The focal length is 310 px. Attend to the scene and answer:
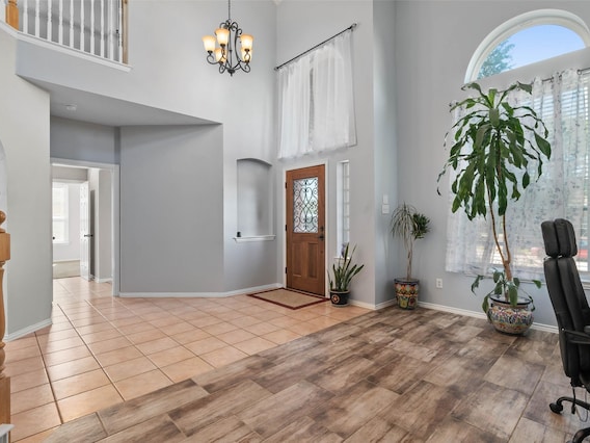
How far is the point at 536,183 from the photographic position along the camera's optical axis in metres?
3.27

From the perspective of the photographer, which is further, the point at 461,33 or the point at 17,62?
the point at 461,33

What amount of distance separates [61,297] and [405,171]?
5658 millimetres

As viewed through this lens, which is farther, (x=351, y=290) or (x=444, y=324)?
(x=351, y=290)

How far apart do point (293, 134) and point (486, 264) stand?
3415mm

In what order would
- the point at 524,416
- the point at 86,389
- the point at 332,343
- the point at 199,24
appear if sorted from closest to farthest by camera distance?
the point at 524,416, the point at 86,389, the point at 332,343, the point at 199,24

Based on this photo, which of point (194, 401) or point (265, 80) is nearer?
point (194, 401)

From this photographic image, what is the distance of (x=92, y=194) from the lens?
257 inches

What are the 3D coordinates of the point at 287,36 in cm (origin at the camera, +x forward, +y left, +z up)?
(547, 13, 322)

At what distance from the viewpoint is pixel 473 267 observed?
12.3 feet

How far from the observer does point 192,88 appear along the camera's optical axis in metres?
4.65

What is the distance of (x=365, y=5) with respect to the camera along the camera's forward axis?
427 cm

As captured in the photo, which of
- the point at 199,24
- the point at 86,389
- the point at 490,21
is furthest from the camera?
the point at 199,24

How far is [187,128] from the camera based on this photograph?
5.02 metres

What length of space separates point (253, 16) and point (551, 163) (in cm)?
493

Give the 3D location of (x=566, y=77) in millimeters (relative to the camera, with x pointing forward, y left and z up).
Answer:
(3110, -2751, 1456)

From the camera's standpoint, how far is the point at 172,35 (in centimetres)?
447

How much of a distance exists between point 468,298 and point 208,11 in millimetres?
5521

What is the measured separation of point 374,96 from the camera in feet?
13.8

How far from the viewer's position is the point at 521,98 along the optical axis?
3.42 meters

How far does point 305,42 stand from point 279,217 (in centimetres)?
296

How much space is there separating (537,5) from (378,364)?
414 centimetres

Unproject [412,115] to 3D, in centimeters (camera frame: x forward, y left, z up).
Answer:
(437, -166, 149)
